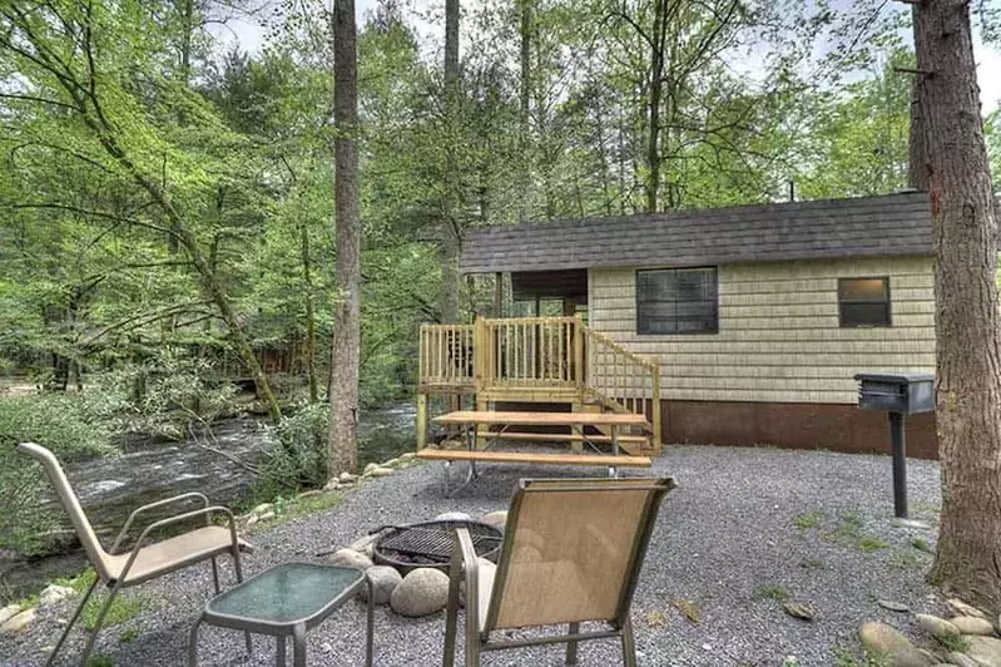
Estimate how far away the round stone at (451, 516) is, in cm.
387.3
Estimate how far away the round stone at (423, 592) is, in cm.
280.7
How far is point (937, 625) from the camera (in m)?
2.504
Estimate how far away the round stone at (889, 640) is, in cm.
239.3
